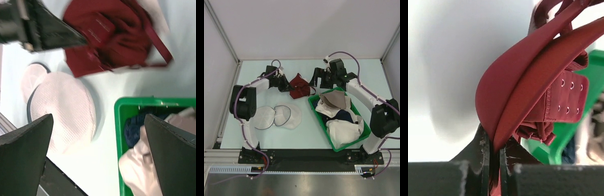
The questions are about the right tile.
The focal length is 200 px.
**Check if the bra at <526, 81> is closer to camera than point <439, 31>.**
Yes

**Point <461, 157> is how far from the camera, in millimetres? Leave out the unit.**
81

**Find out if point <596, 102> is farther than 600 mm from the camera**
No

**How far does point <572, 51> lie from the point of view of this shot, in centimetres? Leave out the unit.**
9.5

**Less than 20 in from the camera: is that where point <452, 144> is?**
Yes

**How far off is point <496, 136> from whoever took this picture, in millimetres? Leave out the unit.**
97

